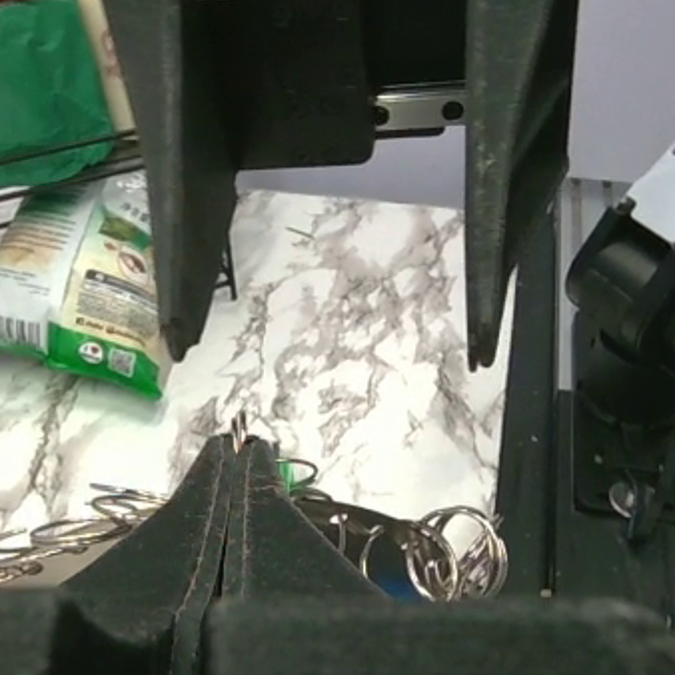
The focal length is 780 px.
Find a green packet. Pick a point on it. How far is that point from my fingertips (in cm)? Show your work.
Where the fingertips would meet: at (239, 457), depth ~ 14.9 cm
Green packet: at (64, 294), depth ~ 56.5 cm
Forward = object depth - fingertip depth = 56.5 - 14.9 = 41.6 cm
Right of the fingertips ~ -14.4 cm
Down from the fingertips ~ -6.5 cm
Total distance = sqrt(forward**2 + right**2 + down**2) = sqrt(41.6**2 + (-14.4)**2 + (-6.5)**2) = 44.5 cm
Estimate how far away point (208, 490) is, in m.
0.12
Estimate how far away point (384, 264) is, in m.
0.70
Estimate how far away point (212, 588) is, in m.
0.08
